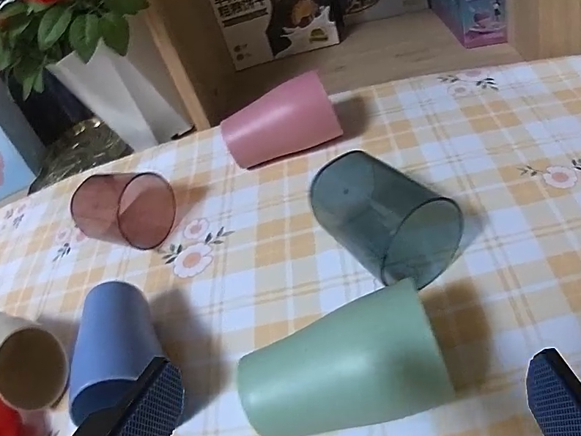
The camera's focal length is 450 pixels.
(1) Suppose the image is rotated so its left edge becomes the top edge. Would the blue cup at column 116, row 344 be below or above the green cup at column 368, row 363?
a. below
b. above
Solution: b.
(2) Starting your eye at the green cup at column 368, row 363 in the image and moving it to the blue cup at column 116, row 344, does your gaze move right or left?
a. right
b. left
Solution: b.
